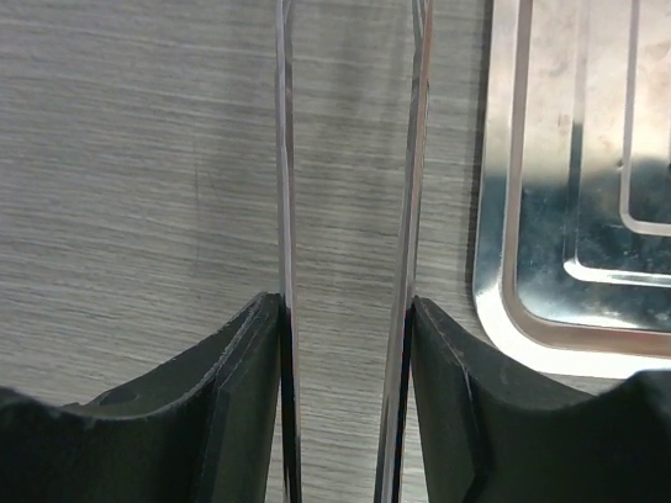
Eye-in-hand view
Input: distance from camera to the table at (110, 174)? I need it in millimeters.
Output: About 227 millimeters
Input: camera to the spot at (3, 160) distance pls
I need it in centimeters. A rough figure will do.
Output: About 23 centimeters
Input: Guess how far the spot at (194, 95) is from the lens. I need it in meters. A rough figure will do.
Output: About 0.23 meters
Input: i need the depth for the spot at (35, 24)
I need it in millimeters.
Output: About 234 millimeters
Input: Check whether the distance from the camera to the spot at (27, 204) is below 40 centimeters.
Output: Yes
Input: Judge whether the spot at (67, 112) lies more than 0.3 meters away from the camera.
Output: No
